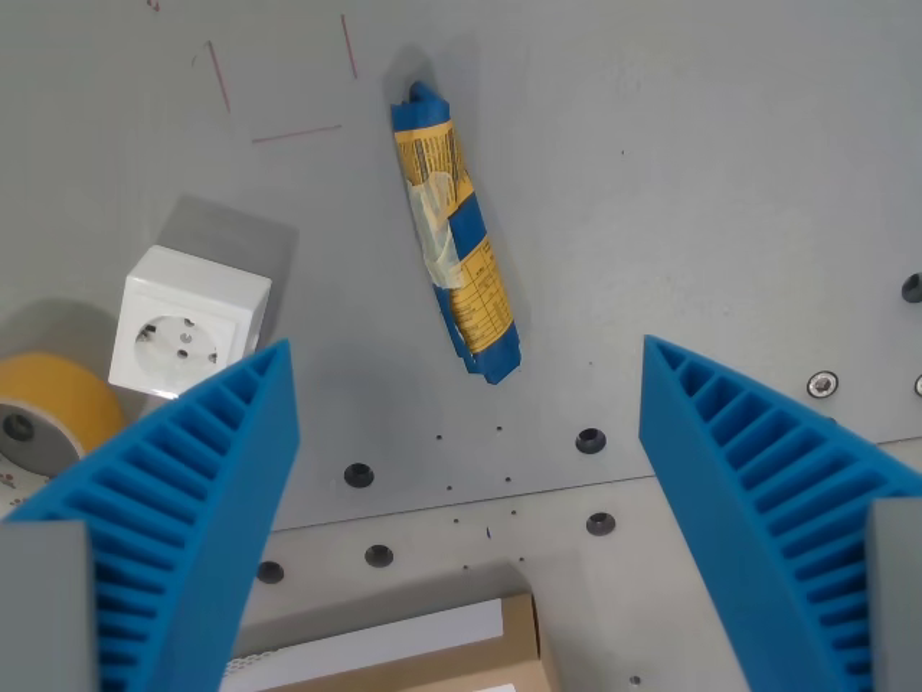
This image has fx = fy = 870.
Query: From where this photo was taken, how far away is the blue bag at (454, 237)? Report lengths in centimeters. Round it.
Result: Close to 43 cm.
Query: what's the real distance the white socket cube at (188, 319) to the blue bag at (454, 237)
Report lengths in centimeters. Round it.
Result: Roughly 15 cm.
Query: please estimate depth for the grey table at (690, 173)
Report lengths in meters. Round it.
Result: 0.45 m or so.
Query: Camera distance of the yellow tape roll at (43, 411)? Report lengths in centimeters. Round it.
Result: Depth: 45 cm.
